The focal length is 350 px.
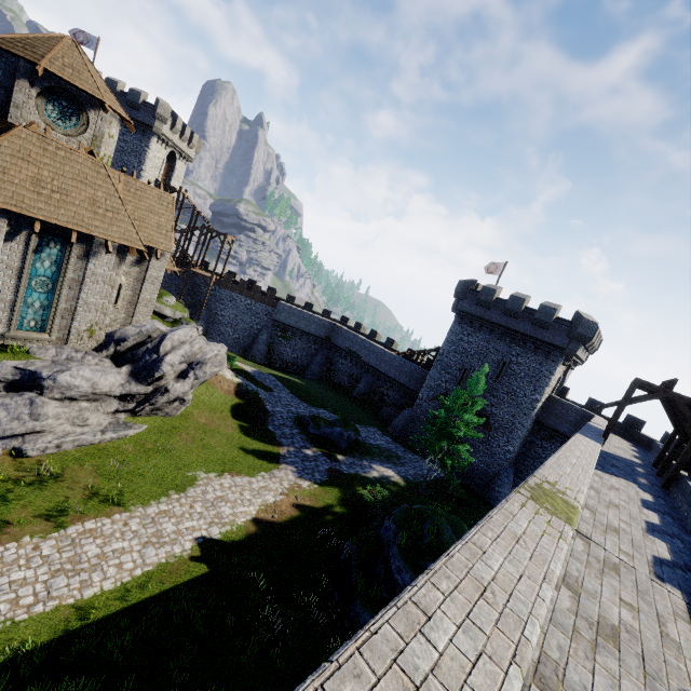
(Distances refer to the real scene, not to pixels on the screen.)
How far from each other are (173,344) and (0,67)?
13.9 metres

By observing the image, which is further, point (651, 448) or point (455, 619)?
point (651, 448)

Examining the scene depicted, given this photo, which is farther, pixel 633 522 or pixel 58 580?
pixel 58 580

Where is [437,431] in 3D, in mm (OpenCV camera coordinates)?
(6559, 6098, 24547)

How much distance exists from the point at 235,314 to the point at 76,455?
33.2 meters

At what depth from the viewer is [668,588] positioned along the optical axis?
7.13 metres

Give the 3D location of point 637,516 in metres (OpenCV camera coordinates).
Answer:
(9.10, 5.33, 10.77)

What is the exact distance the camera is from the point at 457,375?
3300cm

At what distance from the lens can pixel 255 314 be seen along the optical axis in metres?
47.1

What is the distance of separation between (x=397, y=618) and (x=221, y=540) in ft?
50.2

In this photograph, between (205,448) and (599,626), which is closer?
(599,626)

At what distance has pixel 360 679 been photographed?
2176mm

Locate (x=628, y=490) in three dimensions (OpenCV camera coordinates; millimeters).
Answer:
(10972, 5622, 13375)

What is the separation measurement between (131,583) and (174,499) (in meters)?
4.27

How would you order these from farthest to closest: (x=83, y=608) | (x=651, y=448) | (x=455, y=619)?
1. (x=651, y=448)
2. (x=83, y=608)
3. (x=455, y=619)

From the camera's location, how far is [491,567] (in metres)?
3.78

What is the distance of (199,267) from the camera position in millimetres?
47562

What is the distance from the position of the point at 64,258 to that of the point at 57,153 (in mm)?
4475

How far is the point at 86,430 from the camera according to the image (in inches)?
640

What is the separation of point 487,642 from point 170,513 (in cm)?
1627

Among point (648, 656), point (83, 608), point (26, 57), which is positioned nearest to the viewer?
point (648, 656)

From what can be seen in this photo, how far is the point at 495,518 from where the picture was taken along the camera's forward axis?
4.86 m

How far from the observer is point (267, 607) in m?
12.2
